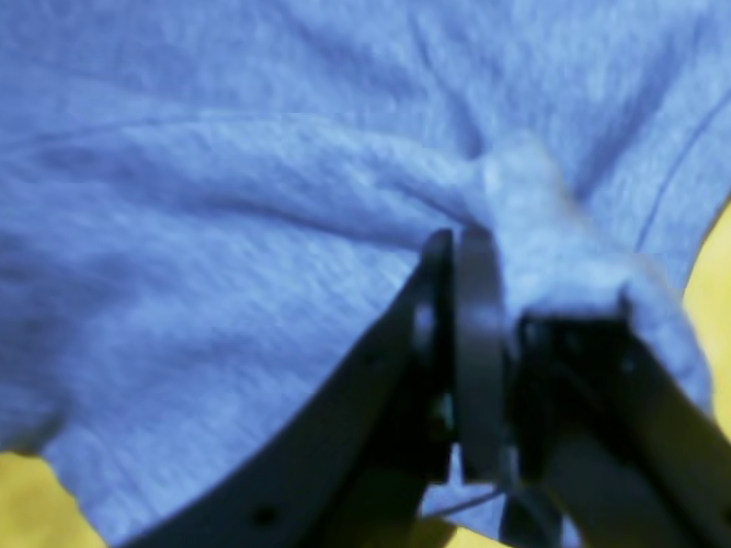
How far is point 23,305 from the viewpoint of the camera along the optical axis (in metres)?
0.192

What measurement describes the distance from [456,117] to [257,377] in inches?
3.68

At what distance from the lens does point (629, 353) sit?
0.081 metres

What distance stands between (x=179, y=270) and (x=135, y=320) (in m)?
0.019

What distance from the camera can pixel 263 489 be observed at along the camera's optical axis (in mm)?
65

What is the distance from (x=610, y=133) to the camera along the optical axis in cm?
17.7

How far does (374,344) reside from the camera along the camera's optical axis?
89 millimetres

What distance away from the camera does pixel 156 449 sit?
0.182 m

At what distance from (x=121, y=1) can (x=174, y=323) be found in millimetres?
115

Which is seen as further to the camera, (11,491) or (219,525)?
(11,491)

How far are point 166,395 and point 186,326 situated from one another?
0.021m

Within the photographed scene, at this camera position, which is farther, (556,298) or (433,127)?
(433,127)

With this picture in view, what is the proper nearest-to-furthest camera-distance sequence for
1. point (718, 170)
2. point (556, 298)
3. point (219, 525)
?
1. point (219, 525)
2. point (556, 298)
3. point (718, 170)

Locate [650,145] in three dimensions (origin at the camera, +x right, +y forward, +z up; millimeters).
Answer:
(87, 172, 40)

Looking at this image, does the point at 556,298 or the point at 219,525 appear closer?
the point at 219,525

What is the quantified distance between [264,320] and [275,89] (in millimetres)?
76

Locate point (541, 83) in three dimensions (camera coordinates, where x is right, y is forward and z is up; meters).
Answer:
(0.055, 0.181, 0.059)

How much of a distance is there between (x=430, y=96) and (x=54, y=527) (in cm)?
18.9

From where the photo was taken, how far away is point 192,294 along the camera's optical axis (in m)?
0.183

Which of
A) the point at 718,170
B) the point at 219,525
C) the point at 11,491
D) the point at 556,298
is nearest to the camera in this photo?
the point at 219,525

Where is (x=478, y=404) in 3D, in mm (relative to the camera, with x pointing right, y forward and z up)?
(18, 91, -20)

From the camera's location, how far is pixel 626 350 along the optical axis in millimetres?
82

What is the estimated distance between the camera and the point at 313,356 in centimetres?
16.8
